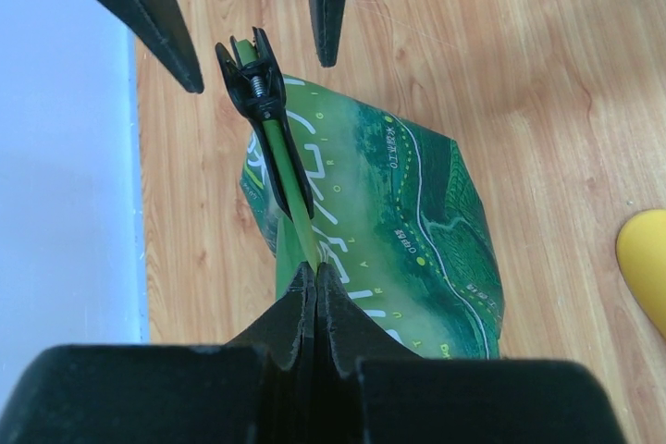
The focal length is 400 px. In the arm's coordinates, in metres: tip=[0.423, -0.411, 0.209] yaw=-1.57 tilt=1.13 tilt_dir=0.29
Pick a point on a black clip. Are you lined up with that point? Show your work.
Black clip: at (252, 79)
Going straight down, the gripper lands at: (351, 275)
Offset right in the picture ≈ -0.022 m
Offset up in the picture ≈ 0.076 m
Picture right, in the arm's axes = (cos(yaw), sin(yaw)) = (cos(-1.57), sin(-1.57)) = (0.001, -1.000)
Picture up, in the arm's axes = (-sin(yaw), cos(yaw)) = (1.000, 0.001)
Move = offset right × picture right + offset up × picture up = -0.022 × (0.001, -1.000) + 0.076 × (1.000, 0.001) = (0.076, 0.022) m
Target = tip + move = (0.423, -0.411) + (0.076, 0.022) = (0.499, -0.389) m
Length of the move = √(0.076² + 0.022²) = 0.079 m
Lined up (within 0.02 m)? 0.079 ≥ 0.02, so no
